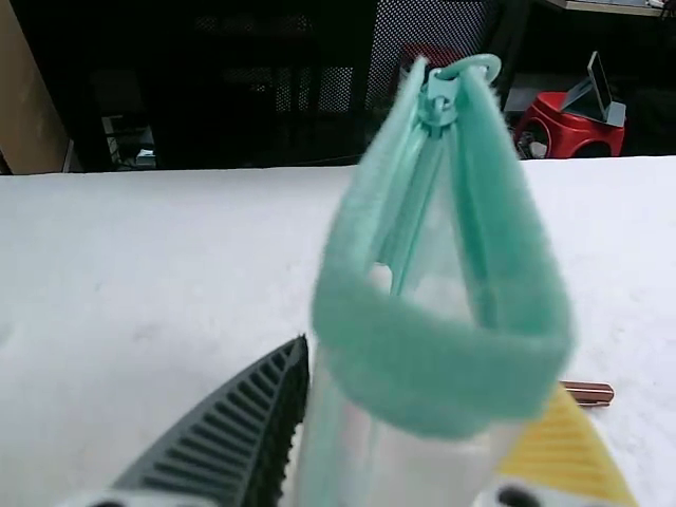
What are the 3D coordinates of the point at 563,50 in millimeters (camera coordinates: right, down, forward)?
(710, -636, 1503)

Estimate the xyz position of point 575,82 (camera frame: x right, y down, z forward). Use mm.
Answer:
(772, -551, 1553)

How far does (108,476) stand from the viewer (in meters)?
0.238

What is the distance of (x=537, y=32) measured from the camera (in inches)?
58.95

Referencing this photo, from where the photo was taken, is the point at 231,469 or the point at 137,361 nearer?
the point at 231,469

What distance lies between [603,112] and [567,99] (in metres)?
0.118

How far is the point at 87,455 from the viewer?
0.245m

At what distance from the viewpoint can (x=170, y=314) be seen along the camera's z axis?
0.322m

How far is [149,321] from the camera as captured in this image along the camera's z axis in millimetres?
315

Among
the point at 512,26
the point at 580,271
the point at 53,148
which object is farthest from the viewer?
the point at 512,26

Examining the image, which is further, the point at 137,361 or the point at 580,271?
the point at 580,271

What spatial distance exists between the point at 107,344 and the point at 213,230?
12.9 cm

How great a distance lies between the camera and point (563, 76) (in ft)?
5.084

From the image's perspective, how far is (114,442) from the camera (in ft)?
0.827

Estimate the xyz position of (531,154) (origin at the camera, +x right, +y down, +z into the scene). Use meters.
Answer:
(0.615, -0.310, 1.513)

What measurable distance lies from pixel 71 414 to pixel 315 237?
0.215 m

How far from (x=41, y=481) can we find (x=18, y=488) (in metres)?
0.010

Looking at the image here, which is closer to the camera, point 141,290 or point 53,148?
point 141,290

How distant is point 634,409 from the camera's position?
0.302 m

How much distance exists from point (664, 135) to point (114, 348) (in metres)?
1.596

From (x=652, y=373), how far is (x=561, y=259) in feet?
0.388

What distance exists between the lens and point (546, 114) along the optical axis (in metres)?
1.461

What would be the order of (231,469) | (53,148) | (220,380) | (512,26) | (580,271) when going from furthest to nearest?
1. (512,26)
2. (53,148)
3. (580,271)
4. (220,380)
5. (231,469)
